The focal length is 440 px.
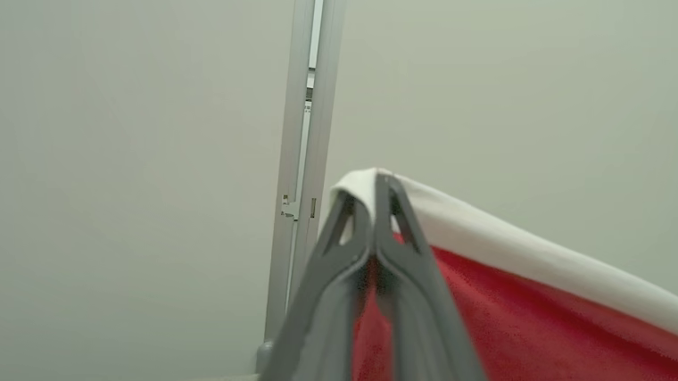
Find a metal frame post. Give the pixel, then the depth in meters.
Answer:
(311,81), 0.714 meters

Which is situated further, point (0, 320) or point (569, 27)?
point (569, 27)

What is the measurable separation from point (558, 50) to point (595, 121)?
0.570ft

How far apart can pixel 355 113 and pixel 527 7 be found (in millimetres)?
384

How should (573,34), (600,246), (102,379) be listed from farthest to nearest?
(600,246), (573,34), (102,379)

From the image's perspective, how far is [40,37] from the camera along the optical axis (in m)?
0.608

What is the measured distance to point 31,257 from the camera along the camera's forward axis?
669 mm

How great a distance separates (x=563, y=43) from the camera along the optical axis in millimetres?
808

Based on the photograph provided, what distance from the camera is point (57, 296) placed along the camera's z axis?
2.264 ft

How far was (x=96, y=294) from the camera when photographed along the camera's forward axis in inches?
27.72

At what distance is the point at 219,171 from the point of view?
71.0 cm

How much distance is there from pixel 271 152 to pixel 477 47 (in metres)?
0.414

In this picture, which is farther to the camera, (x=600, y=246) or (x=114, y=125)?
(x=600, y=246)

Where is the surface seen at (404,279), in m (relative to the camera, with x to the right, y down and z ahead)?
(0.011, 0.015, 0.076)

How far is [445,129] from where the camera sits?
785 mm

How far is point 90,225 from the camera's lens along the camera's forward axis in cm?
68.0

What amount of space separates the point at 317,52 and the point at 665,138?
79.3 centimetres

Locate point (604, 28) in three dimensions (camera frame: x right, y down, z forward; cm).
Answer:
(52.8, -32.2, 82.5)
